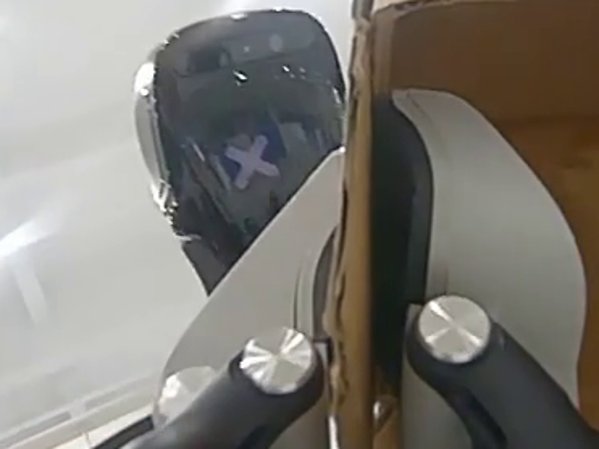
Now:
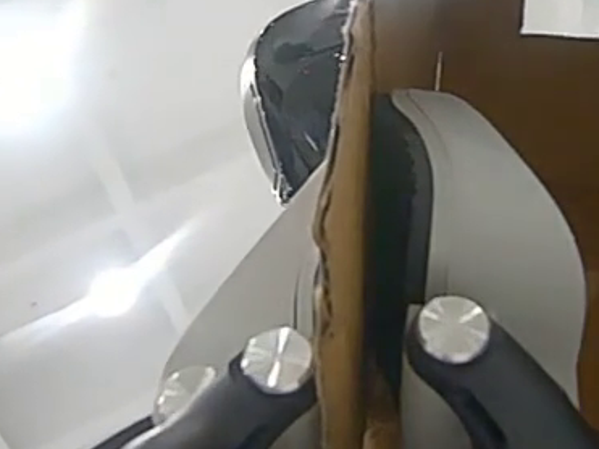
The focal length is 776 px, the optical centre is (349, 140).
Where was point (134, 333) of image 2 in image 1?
out of view
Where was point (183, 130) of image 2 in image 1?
[64, 109]
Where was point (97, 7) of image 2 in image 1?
out of view
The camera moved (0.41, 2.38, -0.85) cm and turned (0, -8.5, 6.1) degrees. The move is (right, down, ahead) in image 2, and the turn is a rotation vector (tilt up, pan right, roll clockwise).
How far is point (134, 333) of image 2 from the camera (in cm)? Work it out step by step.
Match in image 1: out of view, so can't triangulate
Depth by eye ≈ 498.1 cm
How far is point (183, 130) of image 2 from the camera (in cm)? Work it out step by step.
Match in image 1: (64, 109)
Lens distortion: too large to triangulate
Depth by eye ≈ 440.6 cm
